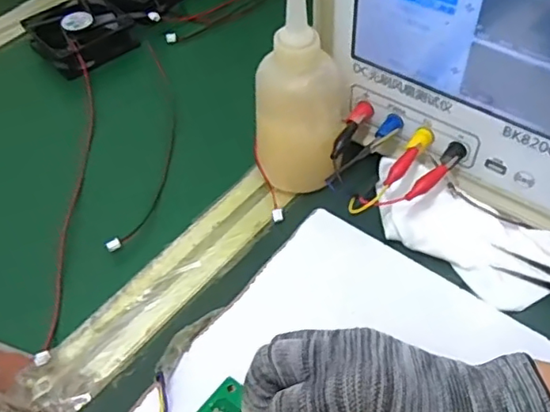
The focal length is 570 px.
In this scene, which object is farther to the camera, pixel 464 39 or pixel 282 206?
pixel 282 206

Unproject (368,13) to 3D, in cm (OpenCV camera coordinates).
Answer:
(6.1, -12.3, 38.0)

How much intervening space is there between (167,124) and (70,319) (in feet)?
0.632

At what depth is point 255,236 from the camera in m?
0.417

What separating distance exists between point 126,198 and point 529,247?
29.4 cm

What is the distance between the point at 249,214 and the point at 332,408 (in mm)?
206

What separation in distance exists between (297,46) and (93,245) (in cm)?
20.0

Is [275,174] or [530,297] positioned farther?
[275,174]

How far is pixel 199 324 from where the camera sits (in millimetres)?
353

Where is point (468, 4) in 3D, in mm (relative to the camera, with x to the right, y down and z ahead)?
(110, -113, 331)

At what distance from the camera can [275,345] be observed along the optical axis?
0.276 metres

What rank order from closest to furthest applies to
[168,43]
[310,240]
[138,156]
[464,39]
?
[464,39] < [310,240] < [138,156] < [168,43]

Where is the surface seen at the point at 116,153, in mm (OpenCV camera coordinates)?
(-128, -41, 480)

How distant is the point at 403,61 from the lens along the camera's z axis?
38.4cm

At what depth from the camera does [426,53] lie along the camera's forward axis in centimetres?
36.9

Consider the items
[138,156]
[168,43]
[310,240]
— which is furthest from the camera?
[168,43]

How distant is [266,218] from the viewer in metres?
0.425

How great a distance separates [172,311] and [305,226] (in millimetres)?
105

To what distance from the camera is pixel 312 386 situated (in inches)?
9.99

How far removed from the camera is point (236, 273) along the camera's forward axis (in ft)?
1.310

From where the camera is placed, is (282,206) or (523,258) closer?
(523,258)

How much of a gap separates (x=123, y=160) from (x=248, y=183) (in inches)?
4.19

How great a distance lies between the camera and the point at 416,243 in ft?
1.279
